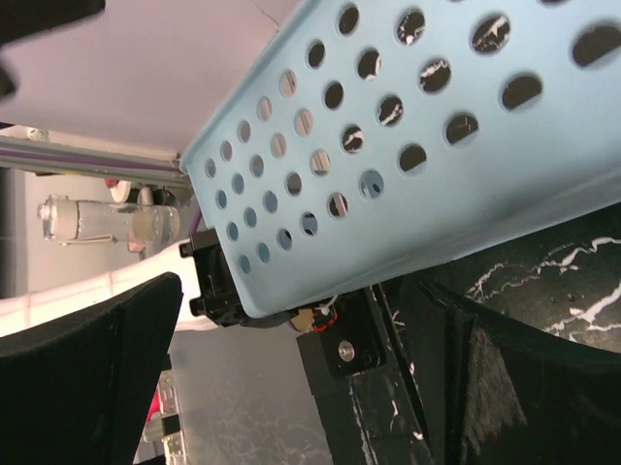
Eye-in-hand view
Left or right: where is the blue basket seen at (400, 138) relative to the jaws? right
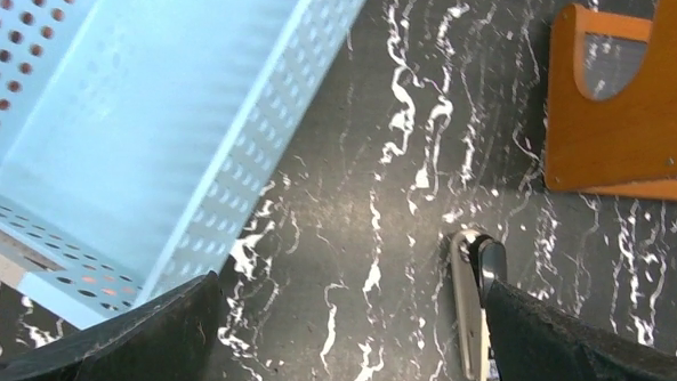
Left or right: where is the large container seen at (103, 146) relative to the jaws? left
